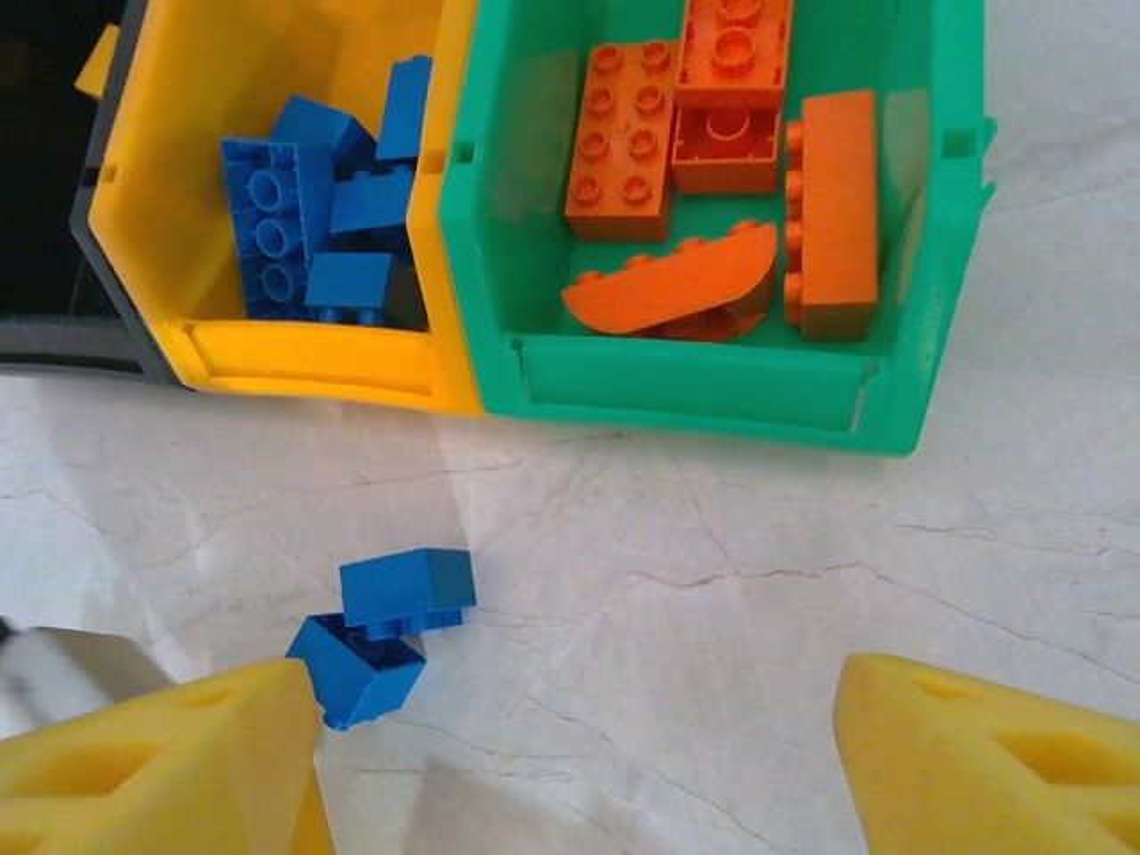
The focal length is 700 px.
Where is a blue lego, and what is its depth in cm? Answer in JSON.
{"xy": [362, 677], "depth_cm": 21.0}
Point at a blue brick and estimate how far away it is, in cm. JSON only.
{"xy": [307, 120], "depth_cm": 25.3}
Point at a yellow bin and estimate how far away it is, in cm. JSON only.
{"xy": [219, 66], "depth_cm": 23.8}
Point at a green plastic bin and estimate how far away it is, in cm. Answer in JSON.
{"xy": [773, 383], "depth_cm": 17.8}
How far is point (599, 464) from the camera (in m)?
0.233
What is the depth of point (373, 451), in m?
0.260
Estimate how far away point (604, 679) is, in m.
0.220
